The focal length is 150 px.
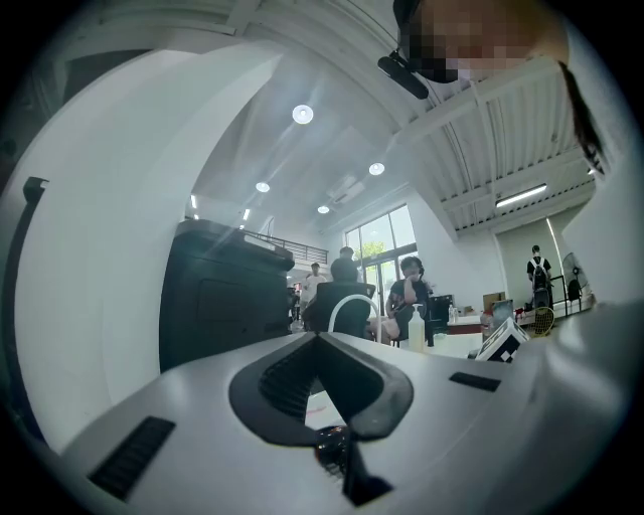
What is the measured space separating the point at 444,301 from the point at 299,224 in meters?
6.76

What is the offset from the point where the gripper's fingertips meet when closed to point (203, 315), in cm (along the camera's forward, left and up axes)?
(25.5, 35.3, -11.9)

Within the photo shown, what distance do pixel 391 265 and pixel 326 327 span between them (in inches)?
210.81

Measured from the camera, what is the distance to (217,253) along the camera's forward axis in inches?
16.80

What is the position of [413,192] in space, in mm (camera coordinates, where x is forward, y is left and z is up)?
(4936, -3455, 2431)

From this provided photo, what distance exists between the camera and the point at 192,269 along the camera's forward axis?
0.37 meters

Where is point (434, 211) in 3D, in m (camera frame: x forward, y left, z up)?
(2.464, -2.181, 0.878)

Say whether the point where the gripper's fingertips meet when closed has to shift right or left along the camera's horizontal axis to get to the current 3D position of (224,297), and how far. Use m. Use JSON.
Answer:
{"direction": "left", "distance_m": 0.314}

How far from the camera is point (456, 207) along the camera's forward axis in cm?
226.1

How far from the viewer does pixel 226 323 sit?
0.41 meters

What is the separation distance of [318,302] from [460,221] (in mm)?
4411

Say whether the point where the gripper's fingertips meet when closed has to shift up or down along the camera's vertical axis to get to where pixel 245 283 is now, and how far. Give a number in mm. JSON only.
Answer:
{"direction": "down", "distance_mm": 38}

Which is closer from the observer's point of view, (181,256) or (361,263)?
(181,256)

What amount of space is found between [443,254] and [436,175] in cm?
303.2

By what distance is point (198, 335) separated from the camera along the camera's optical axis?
0.34 metres

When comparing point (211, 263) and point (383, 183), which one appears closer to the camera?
point (211, 263)

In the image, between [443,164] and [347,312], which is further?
[443,164]

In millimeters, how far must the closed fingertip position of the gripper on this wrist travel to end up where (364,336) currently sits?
1273

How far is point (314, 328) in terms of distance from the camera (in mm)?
1115

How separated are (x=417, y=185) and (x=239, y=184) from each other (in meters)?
5.92

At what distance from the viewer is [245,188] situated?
211.45 inches

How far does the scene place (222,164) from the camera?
4.41 m

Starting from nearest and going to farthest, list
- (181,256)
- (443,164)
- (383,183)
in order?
(181,256) < (443,164) < (383,183)

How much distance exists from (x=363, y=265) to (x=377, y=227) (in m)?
1.77

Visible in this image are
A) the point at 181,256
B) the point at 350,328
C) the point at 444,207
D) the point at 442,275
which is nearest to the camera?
the point at 181,256

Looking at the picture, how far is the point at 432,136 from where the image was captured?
50.74 inches

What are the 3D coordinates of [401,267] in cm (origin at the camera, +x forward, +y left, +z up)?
(156.0, -89.6, -11.1)
